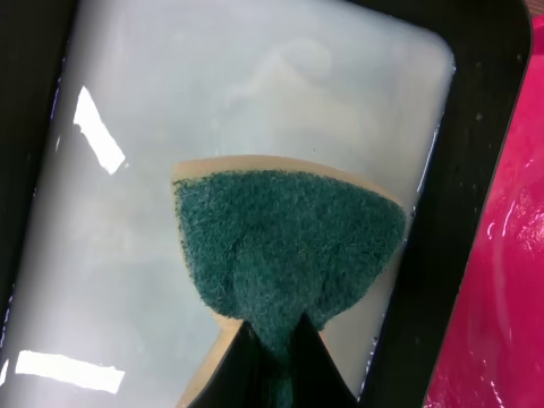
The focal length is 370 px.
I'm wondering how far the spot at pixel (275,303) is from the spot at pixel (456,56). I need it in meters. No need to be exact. ~0.15 m
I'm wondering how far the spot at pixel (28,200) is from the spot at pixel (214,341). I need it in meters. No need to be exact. ~0.10 m
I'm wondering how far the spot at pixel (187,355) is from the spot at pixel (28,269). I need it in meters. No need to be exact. ~0.08 m
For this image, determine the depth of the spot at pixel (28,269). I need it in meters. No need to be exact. ~0.17 m
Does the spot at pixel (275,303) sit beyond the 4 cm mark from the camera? yes
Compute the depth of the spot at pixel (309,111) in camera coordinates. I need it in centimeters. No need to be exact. ~17 cm
